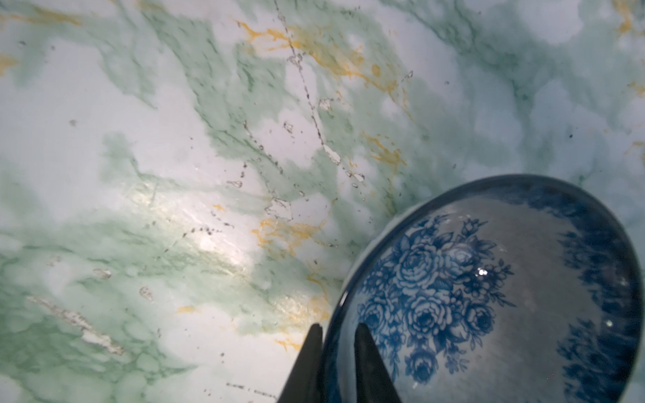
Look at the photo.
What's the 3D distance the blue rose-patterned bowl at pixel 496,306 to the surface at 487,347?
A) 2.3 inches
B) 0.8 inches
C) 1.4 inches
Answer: B)
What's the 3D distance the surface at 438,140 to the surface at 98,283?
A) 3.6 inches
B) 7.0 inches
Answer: B)
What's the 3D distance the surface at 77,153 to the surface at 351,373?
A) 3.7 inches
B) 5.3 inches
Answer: B)
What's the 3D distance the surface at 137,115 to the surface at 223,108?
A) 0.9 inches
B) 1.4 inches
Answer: B)
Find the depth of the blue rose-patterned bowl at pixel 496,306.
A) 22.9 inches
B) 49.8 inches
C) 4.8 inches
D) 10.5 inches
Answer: C)
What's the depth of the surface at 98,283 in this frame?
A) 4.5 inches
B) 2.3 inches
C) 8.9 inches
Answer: A)
